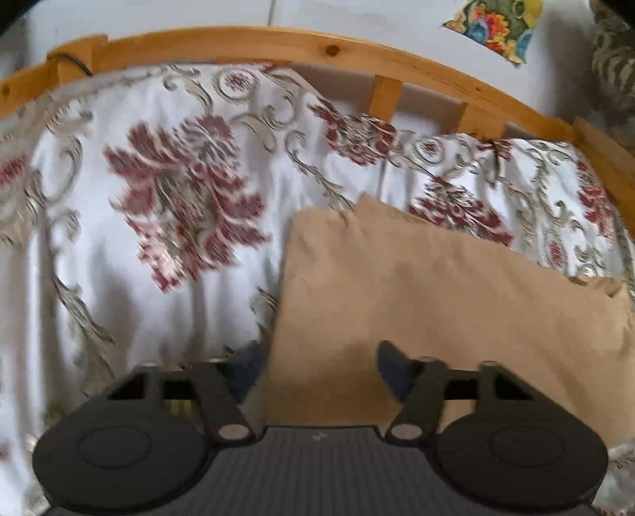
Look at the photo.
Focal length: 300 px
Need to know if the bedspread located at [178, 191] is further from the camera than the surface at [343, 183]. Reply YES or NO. NO
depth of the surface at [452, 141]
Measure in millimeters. 464 mm, roughly.
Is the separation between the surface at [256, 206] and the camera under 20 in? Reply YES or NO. YES
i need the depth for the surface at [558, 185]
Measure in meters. About 0.399 m.
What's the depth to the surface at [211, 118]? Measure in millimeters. Approximately 274 mm.
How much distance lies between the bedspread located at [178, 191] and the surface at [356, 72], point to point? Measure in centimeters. Estimated: 36.8 cm.
